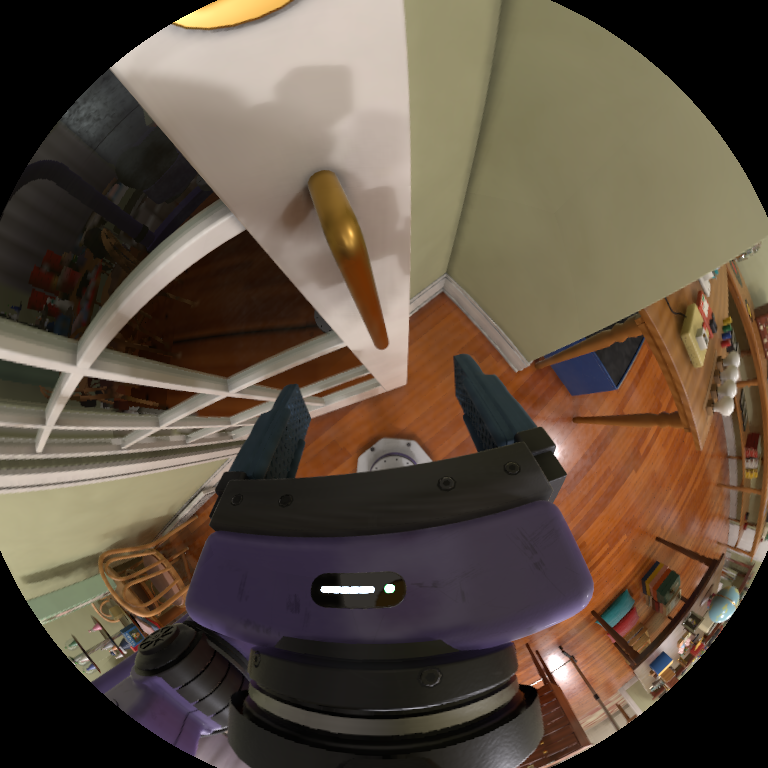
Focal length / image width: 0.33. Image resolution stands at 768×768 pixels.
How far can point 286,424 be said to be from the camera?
0.393 feet

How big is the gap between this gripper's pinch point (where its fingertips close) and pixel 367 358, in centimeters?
33.5

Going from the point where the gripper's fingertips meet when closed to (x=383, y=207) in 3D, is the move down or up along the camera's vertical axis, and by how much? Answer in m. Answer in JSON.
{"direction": "up", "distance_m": 0.114}

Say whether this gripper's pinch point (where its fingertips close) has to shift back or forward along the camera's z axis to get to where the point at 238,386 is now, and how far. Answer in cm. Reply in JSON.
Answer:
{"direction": "forward", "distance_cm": 22.8}

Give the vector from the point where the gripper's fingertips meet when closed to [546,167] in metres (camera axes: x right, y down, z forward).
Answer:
(0.357, -0.474, 0.166)

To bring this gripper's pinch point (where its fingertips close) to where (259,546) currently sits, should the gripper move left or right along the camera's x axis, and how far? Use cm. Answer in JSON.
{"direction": "left", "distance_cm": 2.6}

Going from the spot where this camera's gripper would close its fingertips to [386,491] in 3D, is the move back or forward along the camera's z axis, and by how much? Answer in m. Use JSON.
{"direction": "back", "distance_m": 0.094}

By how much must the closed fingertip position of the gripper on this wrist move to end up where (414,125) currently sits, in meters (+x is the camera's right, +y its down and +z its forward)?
(0.061, -0.482, 0.135)

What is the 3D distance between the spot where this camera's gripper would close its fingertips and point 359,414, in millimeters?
1050

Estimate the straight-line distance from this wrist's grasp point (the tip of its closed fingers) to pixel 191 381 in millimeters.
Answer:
309

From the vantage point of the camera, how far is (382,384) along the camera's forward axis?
904 mm

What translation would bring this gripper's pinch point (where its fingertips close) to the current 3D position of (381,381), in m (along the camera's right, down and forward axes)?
(-0.004, -0.011, 0.674)

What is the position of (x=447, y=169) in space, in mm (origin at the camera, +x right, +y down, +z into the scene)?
(158, -534, 454)

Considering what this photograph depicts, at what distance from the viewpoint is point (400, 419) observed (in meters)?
1.17

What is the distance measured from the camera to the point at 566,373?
1037mm

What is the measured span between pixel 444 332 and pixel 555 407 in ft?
2.34

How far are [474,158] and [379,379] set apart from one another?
2.357 feet

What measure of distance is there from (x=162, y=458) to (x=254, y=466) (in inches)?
34.05

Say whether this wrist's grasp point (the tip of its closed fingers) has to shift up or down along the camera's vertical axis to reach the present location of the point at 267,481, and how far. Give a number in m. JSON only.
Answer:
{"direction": "down", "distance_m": 0.027}

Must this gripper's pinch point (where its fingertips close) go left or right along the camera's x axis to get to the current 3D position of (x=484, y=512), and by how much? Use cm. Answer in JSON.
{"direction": "right", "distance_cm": 2.6}
